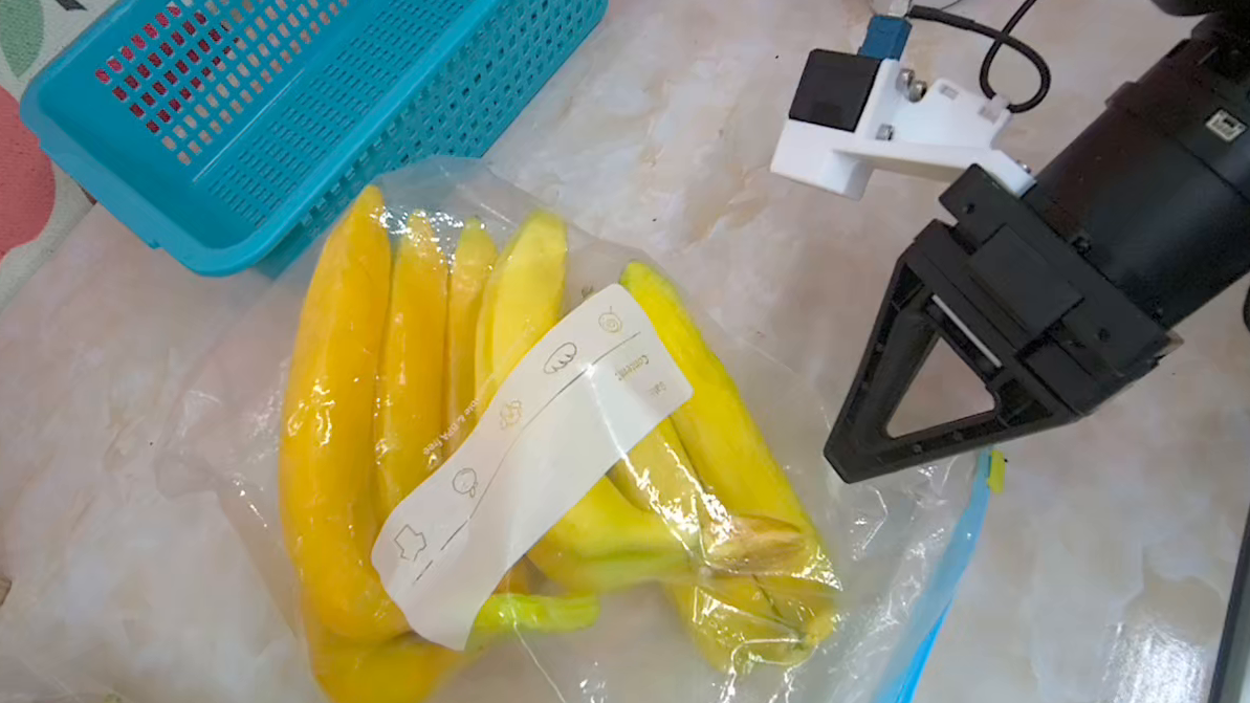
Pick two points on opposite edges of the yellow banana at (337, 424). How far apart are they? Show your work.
Actual size ≈ 15.5 cm
Edges: (329, 237), (347, 639)
Apparent size = √((347 − 329)² + (639 − 237)²) = 402 px
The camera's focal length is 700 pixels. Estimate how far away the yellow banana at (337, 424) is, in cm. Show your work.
Depth = focal length × actual size ÷ apparent size = 700 × 15.5 ÷ 402 = 27.0 cm
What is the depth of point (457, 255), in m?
0.301
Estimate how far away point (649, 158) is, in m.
0.430
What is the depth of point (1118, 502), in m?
0.286
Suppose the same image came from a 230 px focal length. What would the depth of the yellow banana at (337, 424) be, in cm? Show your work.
Depth = focal length × actual size ÷ apparent size = 230 × 15.5 ÷ 402 = 8.9 cm
